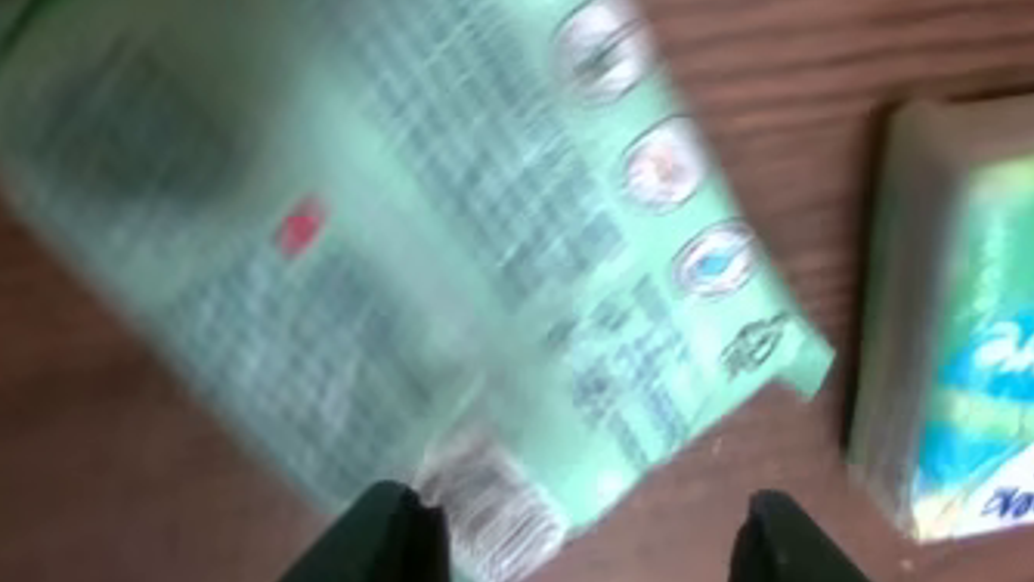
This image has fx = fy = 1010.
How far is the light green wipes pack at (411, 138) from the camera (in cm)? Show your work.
True size ≈ 7.0 cm
Endpoints: (120, 308), (634, 9)
Size in pixels = √((634 - 120)² + (308 - 9)²) = 595 px
Depth = focal length · true size / size in pixels = 1010 · 7.0 / 595 = 11.9 cm
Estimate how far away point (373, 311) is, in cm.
13.0
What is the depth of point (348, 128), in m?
0.12
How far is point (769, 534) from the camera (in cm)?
8.3
